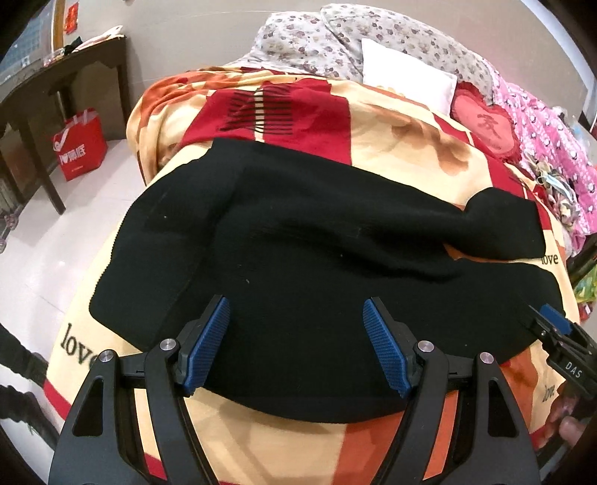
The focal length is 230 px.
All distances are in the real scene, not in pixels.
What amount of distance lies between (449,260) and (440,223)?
3.8cm

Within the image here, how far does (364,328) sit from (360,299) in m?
0.02

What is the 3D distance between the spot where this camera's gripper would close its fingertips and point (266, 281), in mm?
33

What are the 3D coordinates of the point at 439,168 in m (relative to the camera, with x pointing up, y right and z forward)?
(0.111, 0.208, 0.275)

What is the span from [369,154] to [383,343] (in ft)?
0.86

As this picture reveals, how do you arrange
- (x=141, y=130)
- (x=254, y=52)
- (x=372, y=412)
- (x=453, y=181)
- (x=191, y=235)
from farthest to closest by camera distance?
(x=254, y=52), (x=141, y=130), (x=453, y=181), (x=191, y=235), (x=372, y=412)

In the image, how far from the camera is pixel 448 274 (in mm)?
176

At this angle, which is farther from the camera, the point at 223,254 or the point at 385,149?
the point at 385,149

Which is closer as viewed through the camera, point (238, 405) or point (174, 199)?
point (238, 405)

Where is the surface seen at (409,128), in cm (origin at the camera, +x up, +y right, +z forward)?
(16.4, 16.0, 26.9)

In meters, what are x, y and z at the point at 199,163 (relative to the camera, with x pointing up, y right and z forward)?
(0.077, -0.092, 0.196)

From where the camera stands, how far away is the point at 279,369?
0.387ft

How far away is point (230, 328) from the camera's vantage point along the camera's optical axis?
130mm

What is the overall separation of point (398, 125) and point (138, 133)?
0.44 m

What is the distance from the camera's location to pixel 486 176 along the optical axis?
265 millimetres

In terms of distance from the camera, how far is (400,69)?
56.9 cm

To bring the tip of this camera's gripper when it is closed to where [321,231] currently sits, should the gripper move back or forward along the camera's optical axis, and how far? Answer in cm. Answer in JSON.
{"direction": "forward", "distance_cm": 3.7}

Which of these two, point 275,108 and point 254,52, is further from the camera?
point 254,52

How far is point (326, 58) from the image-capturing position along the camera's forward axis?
630mm

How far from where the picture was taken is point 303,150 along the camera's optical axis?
10.74 inches

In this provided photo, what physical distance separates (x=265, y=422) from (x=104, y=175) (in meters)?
1.44

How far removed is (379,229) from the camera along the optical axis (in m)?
0.17

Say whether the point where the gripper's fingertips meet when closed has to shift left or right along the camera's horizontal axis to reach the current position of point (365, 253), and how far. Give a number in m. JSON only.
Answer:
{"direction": "right", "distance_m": 0.052}

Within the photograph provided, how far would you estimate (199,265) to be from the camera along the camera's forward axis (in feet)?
0.48

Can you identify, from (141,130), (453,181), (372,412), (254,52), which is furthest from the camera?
(254,52)

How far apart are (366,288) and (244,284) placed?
0.09m

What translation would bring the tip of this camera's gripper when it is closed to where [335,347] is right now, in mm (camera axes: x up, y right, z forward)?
(-29, 25, 1)
